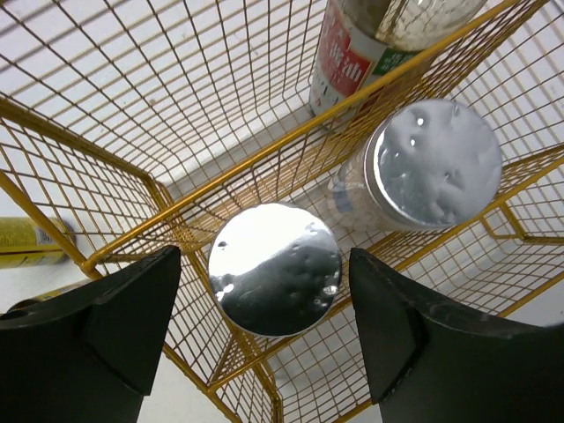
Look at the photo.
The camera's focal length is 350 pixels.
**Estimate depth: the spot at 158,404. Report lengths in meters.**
Relative to the camera, the spot at 158,404 sits at a depth of 0.322 m.

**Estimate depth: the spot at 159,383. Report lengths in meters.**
Relative to the camera, the spot at 159,383 sits at a depth of 0.323 m.

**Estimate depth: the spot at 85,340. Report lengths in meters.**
Relative to the camera, the spot at 85,340 sits at a depth of 0.077 m.

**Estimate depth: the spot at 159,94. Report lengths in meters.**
Relative to the camera, the spot at 159,94 sits at a depth of 0.336 m.

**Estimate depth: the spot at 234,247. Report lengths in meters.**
Relative to the camera, the spot at 234,247 sits at a depth of 0.146 m.

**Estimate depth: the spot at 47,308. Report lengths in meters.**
Relative to the camera, the spot at 47,308 sits at a depth of 0.079 m.

